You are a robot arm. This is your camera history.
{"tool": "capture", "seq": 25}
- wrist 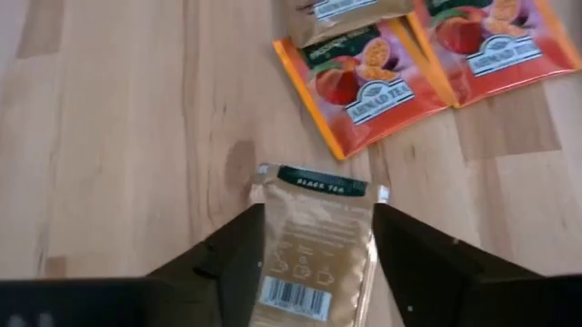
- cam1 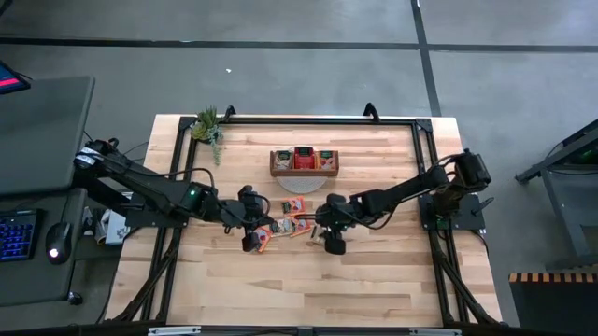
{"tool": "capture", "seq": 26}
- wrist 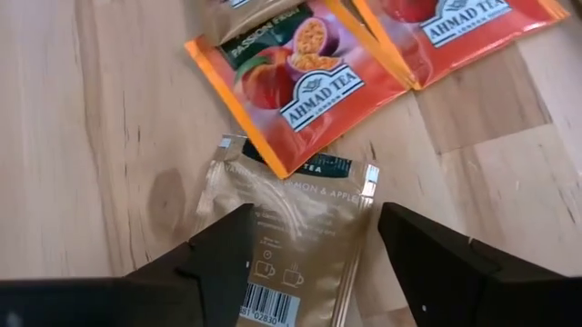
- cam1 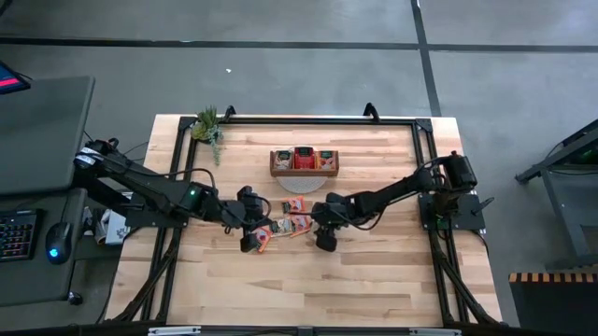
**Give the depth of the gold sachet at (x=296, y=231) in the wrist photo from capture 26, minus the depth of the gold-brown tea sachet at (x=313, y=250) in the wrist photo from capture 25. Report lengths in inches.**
-1.2

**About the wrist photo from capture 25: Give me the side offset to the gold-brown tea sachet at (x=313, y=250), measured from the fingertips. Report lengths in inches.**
0.1 left

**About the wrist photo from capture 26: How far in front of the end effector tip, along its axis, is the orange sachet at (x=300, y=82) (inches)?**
1.0

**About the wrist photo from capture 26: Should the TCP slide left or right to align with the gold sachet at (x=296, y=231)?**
left

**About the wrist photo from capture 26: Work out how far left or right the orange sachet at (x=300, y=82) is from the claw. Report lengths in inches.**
0.4 left

